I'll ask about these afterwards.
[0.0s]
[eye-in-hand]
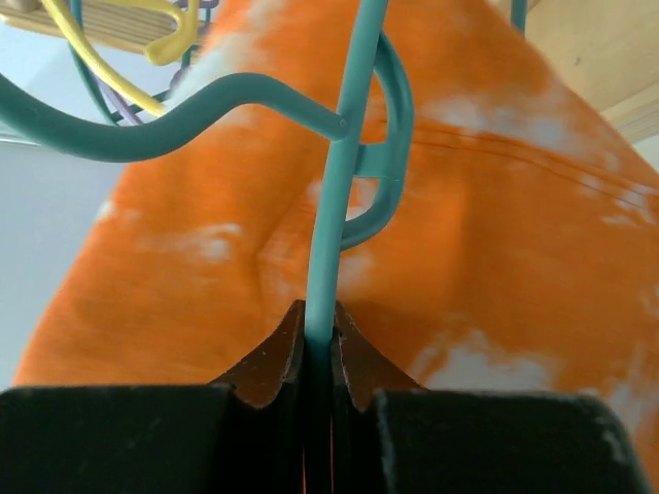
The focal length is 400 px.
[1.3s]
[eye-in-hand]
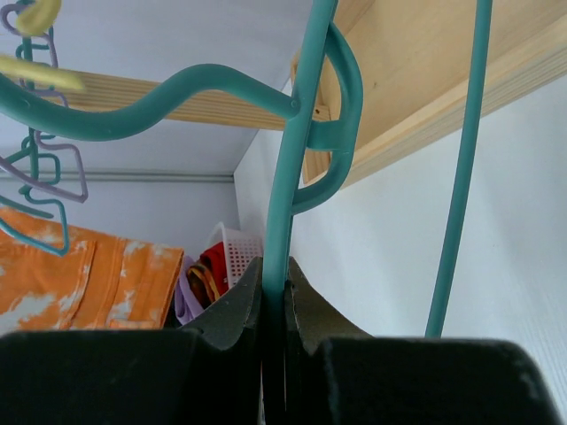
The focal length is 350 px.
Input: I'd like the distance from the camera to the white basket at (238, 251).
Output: 828 mm
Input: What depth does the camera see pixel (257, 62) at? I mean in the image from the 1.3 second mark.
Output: 704 mm
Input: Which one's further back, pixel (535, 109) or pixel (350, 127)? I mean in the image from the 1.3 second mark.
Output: Pixel (535, 109)
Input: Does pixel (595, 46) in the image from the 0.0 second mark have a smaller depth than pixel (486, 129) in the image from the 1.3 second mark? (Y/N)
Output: N
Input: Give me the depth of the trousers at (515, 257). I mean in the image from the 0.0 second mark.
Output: 151 mm
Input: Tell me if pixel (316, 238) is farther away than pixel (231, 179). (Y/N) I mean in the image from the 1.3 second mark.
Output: N
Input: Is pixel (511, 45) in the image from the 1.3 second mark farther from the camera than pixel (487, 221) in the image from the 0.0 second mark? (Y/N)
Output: Y
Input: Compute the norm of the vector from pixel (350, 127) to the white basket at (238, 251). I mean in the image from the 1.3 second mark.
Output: 725 mm
